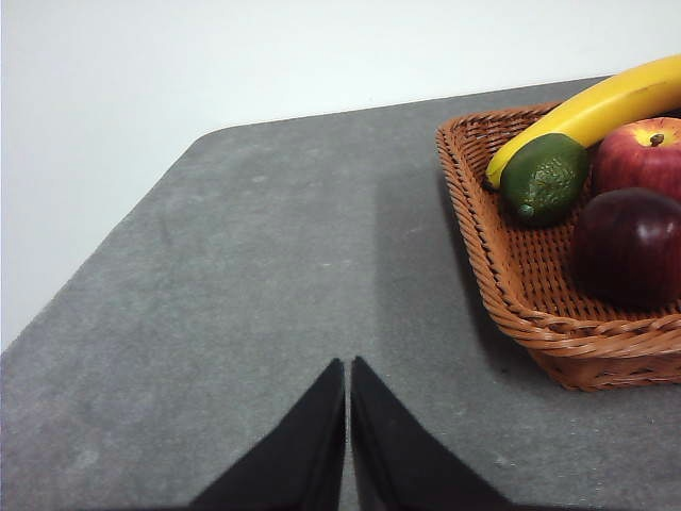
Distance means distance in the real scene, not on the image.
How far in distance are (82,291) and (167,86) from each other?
410 mm

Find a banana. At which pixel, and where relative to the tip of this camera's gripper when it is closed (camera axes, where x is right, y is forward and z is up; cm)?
[596, 111], offset (18.9, 24.9, 14.1)

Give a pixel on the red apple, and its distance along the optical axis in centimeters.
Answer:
[643,153], 29.6 centimeters

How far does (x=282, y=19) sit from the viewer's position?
0.65 m

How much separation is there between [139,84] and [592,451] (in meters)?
0.72

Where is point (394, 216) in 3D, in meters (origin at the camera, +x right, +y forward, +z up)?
(0.040, 0.425, 0.035)

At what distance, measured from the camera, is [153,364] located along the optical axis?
0.31 metres

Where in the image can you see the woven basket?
(511, 279)

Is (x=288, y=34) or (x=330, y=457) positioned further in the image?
(x=288, y=34)

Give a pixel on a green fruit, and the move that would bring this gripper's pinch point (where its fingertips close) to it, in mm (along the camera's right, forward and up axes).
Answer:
(546,177), offset (133, 205, 83)

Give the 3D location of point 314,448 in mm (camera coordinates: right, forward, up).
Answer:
(-6, 81, -32)

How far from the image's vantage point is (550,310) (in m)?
0.28

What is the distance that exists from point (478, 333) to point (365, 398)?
0.21 metres

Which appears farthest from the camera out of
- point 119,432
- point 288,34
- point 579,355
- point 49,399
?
point 288,34

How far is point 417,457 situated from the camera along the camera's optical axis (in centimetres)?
7.8

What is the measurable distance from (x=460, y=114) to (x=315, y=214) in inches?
11.57

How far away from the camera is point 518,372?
0.26 m

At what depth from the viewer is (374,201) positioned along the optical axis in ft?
1.50

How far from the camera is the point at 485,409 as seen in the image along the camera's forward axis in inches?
9.70

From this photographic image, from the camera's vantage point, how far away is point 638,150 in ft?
0.98

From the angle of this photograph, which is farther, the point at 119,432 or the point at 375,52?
the point at 375,52

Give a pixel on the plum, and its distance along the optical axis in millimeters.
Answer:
(630,246), 247 millimeters
